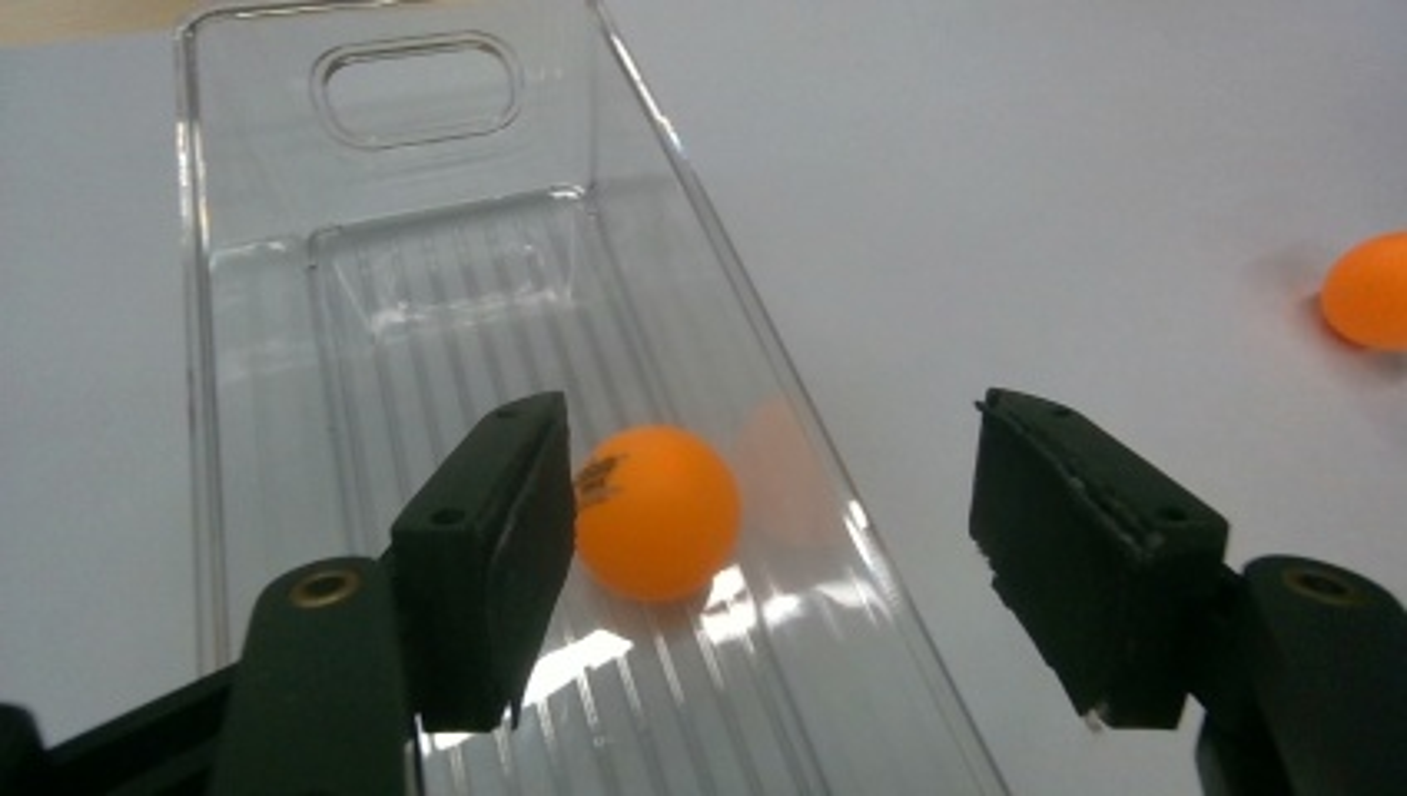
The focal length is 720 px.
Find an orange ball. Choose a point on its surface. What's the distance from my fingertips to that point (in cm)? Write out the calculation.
Where the fingertips would meet: pixel (765, 446), depth ~ 11.4 cm
Orange ball: pixel (655, 509), depth ~ 15.8 cm
Forward = object depth - fingertip depth = 15.8 - 11.4 = 4.4 cm
Right of the fingertips ~ -2.0 cm
Down from the fingertips ~ 1.7 cm
Straight-line distance = sqrt(forward**2 + right**2 + down**2) = sqrt(4.4**2 + (-2.0)**2 + 1.7**2) = 5.1 cm
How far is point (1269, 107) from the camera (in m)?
0.329
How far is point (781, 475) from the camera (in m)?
0.206
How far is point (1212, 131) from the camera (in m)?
0.315
